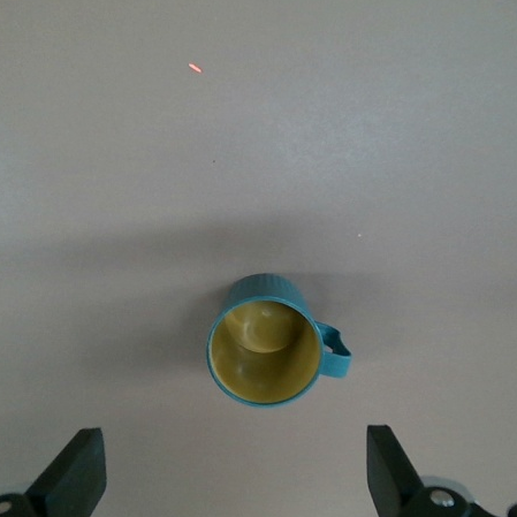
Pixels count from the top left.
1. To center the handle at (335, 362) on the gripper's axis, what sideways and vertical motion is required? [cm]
It's 6.3 centimetres right and 2.3 centimetres down.
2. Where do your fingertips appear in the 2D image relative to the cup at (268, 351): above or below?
The fingertips appear below the cup at (268, 351) in the 2D image.
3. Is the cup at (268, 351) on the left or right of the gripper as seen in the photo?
I'm going with right.
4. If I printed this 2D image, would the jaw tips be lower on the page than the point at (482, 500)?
No.
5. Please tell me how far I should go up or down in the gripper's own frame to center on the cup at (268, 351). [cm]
Move 3.9 centimetres down.
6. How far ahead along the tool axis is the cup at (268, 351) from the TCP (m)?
I'd say 0.234 metres.
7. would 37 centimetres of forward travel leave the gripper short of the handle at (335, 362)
No
